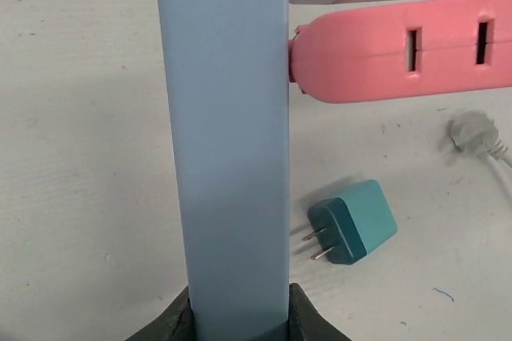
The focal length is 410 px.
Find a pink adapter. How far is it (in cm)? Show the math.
Location: (508, 38)
Edge pixels: (431, 0), (442, 92)
Span in the image = √((442 - 431)² + (92 - 0)²) = 93 px
Physical span ≈ 1.7 cm
Depth = focal length × physical span / span in the image = 410 × 1.7 / 93 = 7.5 cm
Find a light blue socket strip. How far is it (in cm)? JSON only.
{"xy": [225, 16], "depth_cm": 8.1}
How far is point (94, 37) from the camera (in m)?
0.215
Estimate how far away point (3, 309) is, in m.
0.192
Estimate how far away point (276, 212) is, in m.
0.096
